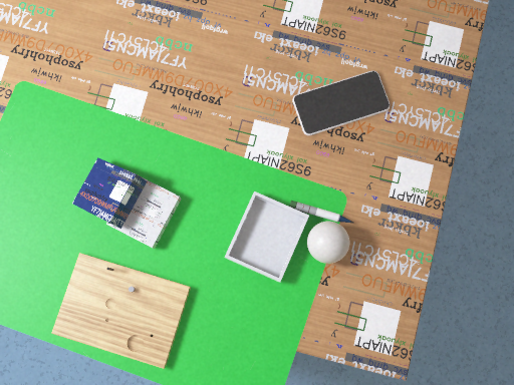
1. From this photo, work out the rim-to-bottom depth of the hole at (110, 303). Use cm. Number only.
0.4
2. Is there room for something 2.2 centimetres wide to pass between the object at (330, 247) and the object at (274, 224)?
No
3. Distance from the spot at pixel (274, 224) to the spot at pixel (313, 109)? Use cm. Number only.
20.4
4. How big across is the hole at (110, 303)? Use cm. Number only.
1.6
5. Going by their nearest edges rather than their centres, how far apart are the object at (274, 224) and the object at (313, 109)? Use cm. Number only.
12.6
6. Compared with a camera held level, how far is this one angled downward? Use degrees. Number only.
80
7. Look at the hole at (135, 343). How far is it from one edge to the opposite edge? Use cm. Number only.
2.6
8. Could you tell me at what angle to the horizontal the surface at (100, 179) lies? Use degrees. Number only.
28
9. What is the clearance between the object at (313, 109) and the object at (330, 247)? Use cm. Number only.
15.2
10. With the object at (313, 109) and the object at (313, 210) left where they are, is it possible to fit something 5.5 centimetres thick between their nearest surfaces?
Yes
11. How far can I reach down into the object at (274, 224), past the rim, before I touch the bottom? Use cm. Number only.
2.3
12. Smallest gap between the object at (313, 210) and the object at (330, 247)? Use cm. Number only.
1.4
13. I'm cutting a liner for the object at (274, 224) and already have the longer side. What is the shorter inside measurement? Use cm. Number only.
8.7
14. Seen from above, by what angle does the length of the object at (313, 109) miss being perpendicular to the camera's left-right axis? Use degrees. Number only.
71
